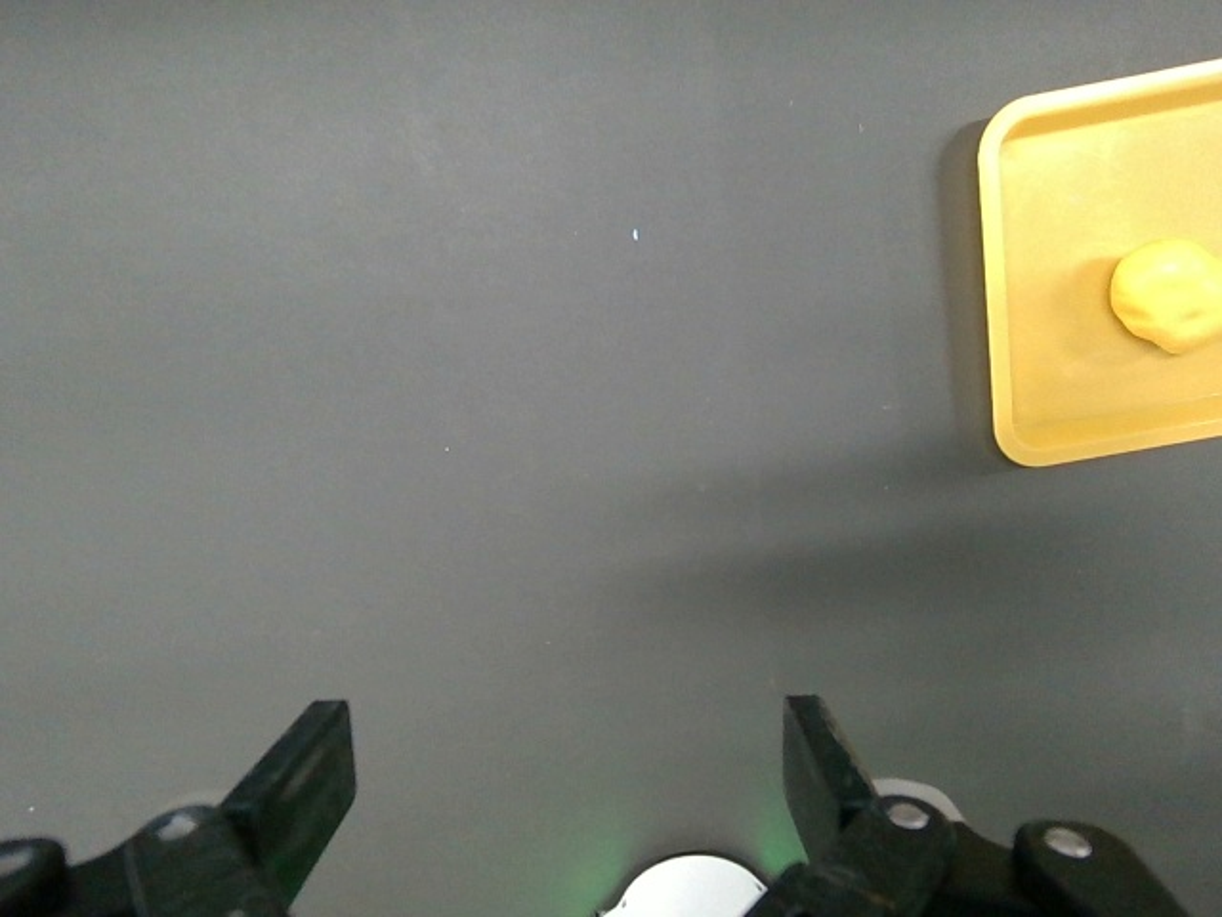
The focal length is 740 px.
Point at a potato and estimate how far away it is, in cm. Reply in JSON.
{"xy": [1169, 297], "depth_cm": 50.8}
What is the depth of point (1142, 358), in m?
0.565
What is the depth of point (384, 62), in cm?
51.7
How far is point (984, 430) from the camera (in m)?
0.581
